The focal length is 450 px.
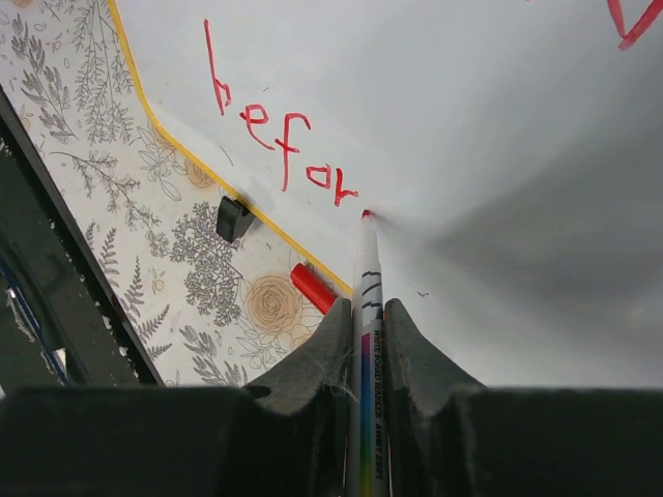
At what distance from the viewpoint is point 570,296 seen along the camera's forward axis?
0.141 meters

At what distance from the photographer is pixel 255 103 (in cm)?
20.2

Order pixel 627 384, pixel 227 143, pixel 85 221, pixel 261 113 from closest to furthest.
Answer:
pixel 627 384 → pixel 261 113 → pixel 227 143 → pixel 85 221

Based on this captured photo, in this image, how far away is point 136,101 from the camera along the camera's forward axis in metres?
0.336

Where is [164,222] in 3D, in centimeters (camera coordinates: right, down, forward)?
(-11.8, -1.9, 33.0)

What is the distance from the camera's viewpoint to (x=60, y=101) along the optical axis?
0.359m

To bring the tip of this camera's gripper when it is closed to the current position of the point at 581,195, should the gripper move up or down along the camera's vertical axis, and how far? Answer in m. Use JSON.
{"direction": "up", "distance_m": 0.035}

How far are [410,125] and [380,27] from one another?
3.1 cm

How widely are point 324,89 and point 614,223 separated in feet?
0.353

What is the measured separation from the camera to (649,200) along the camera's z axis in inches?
4.10

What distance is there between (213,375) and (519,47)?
285 mm

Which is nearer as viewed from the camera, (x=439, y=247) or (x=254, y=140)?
(x=439, y=247)

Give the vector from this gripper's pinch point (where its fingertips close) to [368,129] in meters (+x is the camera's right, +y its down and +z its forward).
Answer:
(0.001, -0.063, 0.015)

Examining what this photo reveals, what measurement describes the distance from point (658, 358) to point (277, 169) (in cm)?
17.6

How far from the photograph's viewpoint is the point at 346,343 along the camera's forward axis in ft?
0.347

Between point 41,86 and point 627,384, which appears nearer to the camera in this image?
point 627,384

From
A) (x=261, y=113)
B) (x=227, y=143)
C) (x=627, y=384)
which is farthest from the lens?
(x=227, y=143)

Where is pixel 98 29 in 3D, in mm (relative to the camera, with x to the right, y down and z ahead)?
(-170, -161, 344)

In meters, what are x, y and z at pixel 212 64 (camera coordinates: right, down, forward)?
(-0.052, -0.082, 0.205)

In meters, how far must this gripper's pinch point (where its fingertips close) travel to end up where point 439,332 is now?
0.083

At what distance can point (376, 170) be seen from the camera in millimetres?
173

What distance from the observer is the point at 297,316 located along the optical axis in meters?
0.296

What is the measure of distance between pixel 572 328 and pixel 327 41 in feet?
0.427

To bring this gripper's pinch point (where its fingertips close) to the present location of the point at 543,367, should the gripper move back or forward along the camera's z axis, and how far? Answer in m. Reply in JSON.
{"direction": "forward", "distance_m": 0.026}

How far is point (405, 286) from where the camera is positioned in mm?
212

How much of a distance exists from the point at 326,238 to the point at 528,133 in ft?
0.436

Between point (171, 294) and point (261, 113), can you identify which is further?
point (171, 294)
